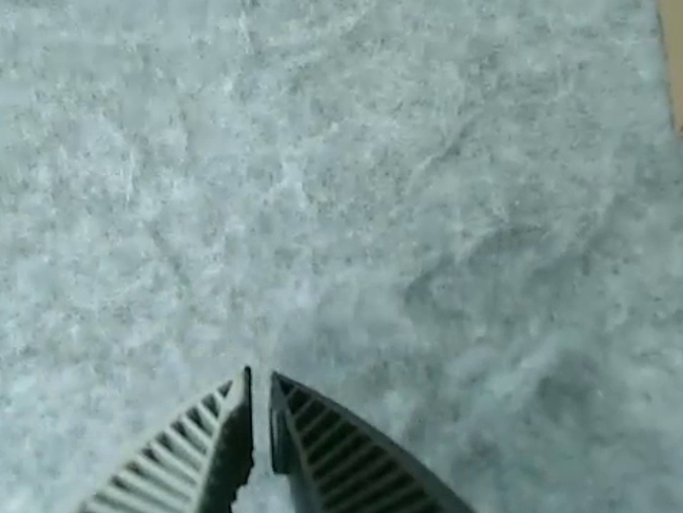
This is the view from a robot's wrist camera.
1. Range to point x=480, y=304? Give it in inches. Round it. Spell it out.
Seven inches.
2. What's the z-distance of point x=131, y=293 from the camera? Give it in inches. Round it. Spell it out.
Seven inches.
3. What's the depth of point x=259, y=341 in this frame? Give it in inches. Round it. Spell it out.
Seven inches.
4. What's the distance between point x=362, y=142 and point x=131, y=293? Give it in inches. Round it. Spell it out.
Three inches.
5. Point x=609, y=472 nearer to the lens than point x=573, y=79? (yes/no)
Yes.
